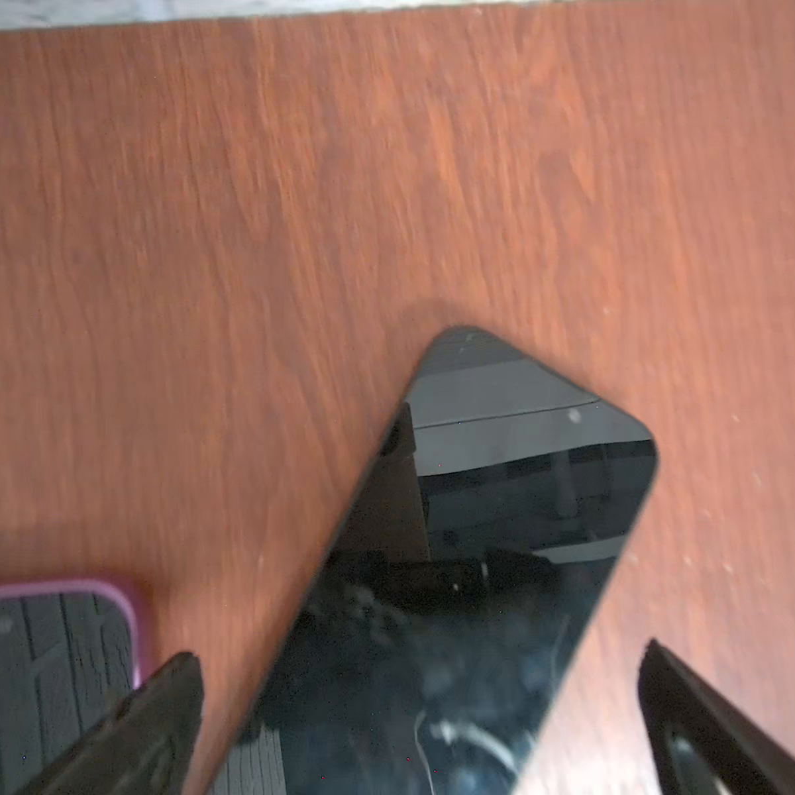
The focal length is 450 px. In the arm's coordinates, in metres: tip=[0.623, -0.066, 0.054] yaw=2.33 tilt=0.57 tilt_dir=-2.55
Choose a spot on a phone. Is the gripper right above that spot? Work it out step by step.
Phone: pixel (485, 537)
Where the gripper would land: (412, 610)
Offset right in the picture ≈ 0.021 m
Offset up in the picture ≈ 0.018 m
Picture right, in the arm's axes = (cos(yaw), sin(yaw)) = (cos(2.33), sin(2.33)) = (-0.688, 0.725)
Picture up, in the arm's axes = (-sin(yaw), cos(yaw)) = (-0.725, -0.688)
Move = offset right × picture right + offset up × picture up = 0.021 × (-0.688, 0.725) + 0.018 × (-0.725, -0.688) = (-0.027, 0.003) m
New position = tip + move = (0.623, -0.066) + (-0.027, 0.003) = (0.596, -0.063) m
Distance to move = √((-0.027)² + 0.003²) = 0.027 m
Lined up (within 0.02 m)? 0.027 ≥ 0.02, so no
